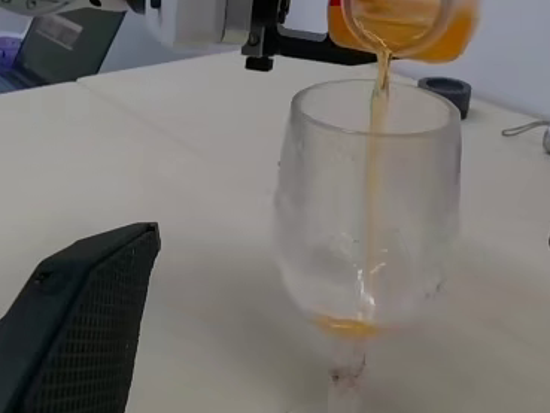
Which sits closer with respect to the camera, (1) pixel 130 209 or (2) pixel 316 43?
(2) pixel 316 43

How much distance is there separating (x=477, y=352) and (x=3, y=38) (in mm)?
1054

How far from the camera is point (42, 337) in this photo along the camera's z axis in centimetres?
6.6

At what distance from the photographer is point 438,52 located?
182 millimetres

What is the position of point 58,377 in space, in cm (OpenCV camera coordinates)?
(-2.4, 1.9, 6.6)

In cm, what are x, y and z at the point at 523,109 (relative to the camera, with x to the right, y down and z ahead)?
(28.4, -11.1, 65.7)

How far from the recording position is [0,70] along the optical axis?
3.543ft

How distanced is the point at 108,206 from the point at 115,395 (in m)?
0.394

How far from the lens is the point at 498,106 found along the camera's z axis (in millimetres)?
671

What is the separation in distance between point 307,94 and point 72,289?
16.4 centimetres

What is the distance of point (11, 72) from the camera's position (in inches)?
42.00

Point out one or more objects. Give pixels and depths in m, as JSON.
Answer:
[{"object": "little drink", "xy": [348, 324], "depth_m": 0.209}]

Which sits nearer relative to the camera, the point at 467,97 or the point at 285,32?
the point at 285,32

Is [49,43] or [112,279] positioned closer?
[112,279]

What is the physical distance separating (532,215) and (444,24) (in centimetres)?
34.0

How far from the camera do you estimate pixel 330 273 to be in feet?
0.670

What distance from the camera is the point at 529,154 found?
0.568m

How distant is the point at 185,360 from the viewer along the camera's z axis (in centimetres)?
32.5
